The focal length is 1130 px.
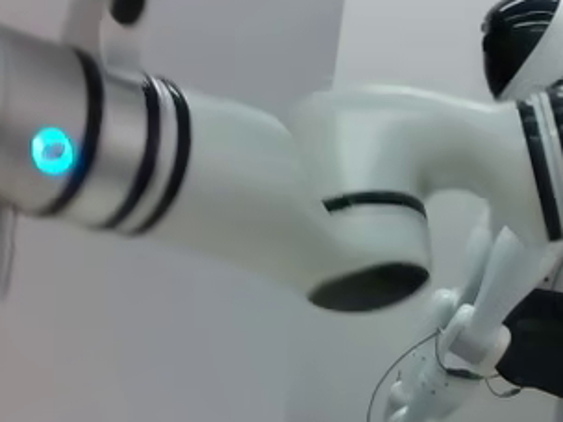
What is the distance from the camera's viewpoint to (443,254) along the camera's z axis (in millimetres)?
2601

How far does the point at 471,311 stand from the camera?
181.9cm

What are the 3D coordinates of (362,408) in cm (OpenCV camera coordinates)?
(18.5, 45.3, 256.3)

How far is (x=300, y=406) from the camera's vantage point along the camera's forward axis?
256.0 cm

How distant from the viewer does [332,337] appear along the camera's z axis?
2.558m

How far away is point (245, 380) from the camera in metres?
0.774

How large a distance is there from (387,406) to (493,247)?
33.0cm

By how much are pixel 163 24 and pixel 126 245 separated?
0.496 feet

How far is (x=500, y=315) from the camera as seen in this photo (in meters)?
1.801

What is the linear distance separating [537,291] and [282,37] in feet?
4.195

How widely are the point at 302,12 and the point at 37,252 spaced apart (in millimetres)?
244

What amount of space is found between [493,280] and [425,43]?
2.897ft

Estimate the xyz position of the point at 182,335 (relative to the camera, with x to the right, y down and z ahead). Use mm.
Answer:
(-68, 86, 773)

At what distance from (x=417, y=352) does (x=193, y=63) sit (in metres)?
1.235

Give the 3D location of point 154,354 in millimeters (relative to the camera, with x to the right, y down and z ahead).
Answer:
(-88, 99, 773)

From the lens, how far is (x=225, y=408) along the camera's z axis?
0.773 meters

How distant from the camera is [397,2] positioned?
252.6 centimetres

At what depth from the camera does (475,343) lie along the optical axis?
1810 mm
